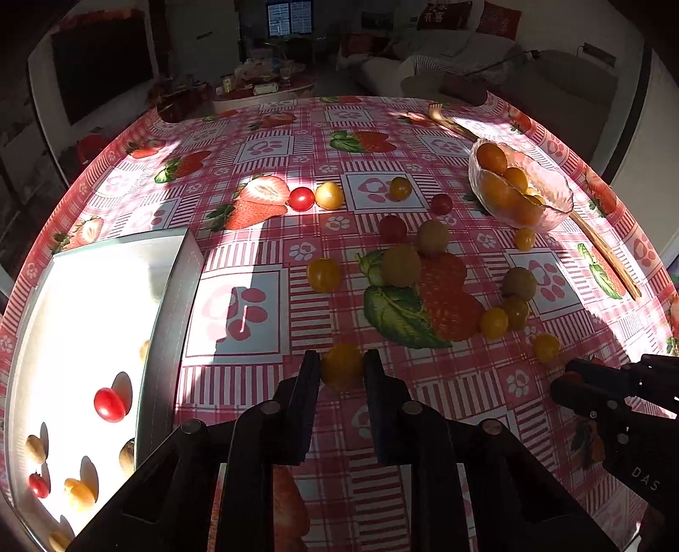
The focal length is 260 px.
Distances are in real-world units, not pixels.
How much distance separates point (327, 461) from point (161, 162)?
44.2 cm

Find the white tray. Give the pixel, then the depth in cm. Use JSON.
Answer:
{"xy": [169, 297], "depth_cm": 13.1}

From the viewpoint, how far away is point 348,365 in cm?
11.3

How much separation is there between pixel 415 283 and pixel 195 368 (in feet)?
0.505

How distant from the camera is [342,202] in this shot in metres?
0.214

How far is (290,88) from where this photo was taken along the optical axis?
1.290m

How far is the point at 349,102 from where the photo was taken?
42.1cm

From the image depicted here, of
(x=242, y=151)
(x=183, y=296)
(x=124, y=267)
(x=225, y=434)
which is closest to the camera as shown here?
(x=225, y=434)

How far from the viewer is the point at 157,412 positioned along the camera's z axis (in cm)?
10.2

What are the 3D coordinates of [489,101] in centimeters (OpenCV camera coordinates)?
(35.0, -45.0, 42.9)

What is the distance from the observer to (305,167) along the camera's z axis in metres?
0.263

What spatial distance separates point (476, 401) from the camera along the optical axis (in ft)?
0.419

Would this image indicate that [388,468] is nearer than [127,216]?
Yes

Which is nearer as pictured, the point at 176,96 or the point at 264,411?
the point at 264,411

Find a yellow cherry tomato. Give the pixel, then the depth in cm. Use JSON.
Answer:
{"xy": [341, 366], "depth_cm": 11.3}

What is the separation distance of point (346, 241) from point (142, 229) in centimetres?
21.6

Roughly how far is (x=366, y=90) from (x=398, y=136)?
8.533ft

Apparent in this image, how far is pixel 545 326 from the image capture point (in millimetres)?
154

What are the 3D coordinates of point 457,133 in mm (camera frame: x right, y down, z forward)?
(194, -263, 352)
